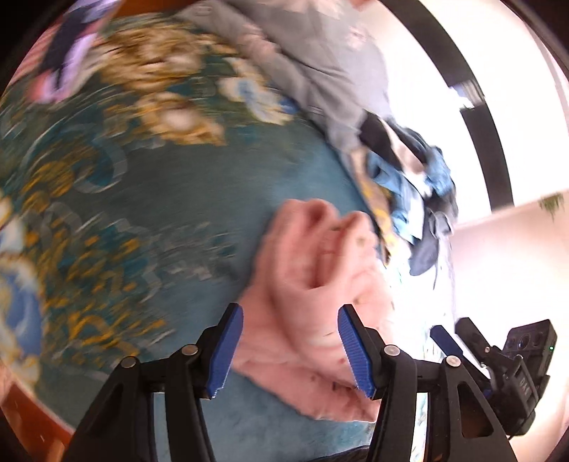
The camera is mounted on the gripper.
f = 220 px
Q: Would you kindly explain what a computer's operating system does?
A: An operating system manages a computer's hardware and lets other programs run on it.
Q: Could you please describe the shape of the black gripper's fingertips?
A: Tapered and pointed
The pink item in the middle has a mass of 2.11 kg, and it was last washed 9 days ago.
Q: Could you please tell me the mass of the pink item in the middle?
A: The pink item has a mass of 2.11 kg.
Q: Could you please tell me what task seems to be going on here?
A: The gripper seems to be handling laundry on a bed, perhaps picking up or folding a pink piece.
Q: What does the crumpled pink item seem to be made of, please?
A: Soft fabric
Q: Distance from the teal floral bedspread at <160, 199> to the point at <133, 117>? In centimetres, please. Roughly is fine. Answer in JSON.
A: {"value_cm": 12}
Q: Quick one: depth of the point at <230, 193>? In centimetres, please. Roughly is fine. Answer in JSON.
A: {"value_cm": 25}
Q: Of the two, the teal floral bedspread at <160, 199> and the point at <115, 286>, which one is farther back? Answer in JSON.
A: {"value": "teal floral bedspread at <160, 199>"}
